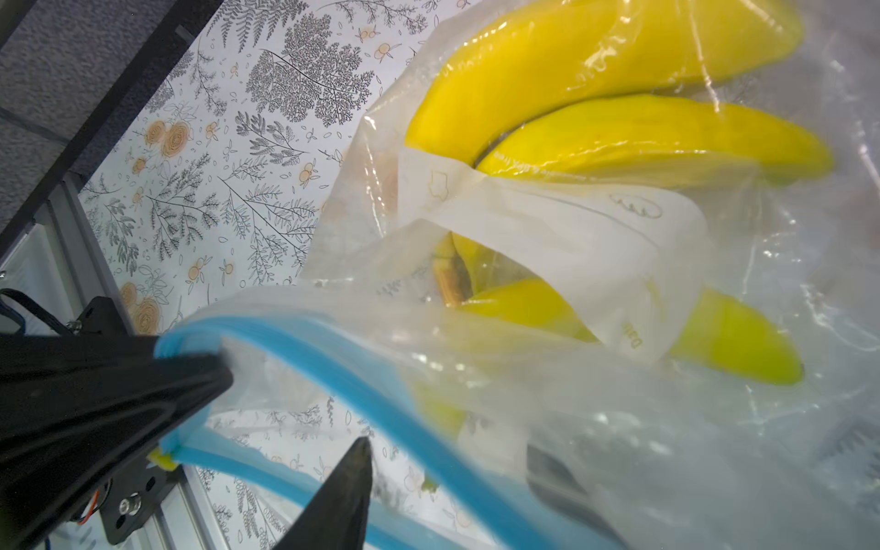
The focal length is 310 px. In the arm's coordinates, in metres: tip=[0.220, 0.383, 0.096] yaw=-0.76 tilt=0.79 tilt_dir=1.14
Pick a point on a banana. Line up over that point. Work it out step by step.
Banana: at (563, 52)
Where the gripper would land: (492, 416)
Gap right in the picture ≈ 0.048 m
Gap up in the picture ≈ 0.147 m
Picture right, in the arm's axes = (cos(yaw), sin(yaw)) = (cos(-0.76), sin(-0.76)) = (0.725, -0.689)
Picture up, in the arm's axes = (-sin(yaw), cos(yaw)) = (0.689, 0.725)
Move = gap right × picture right + gap up × picture up = 0.048 × (0.725, -0.689) + 0.147 × (0.689, 0.725) = (0.136, 0.074) m
Goal = tip + move = (0.220, 0.383) + (0.136, 0.074) = (0.356, 0.457) m
Distance to move = √(0.136² + 0.074²) = 0.155 m
Lined up already (within 0.02 m)? 0.155 ≥ 0.02, so no
